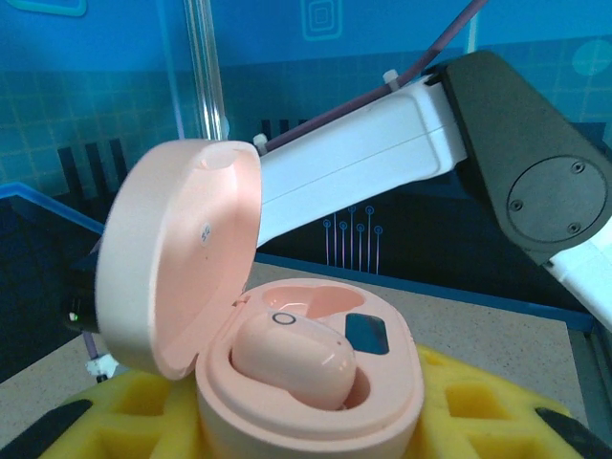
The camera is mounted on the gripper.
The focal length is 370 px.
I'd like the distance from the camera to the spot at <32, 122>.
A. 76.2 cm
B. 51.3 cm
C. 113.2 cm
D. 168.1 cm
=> B.
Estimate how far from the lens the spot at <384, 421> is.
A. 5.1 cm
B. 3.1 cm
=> A.
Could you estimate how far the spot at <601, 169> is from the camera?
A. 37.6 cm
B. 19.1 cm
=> B.
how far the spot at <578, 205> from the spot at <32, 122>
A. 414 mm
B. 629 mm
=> B.
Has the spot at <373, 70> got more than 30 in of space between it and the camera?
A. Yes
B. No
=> B.
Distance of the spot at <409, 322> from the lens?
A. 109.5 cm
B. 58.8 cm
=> B.
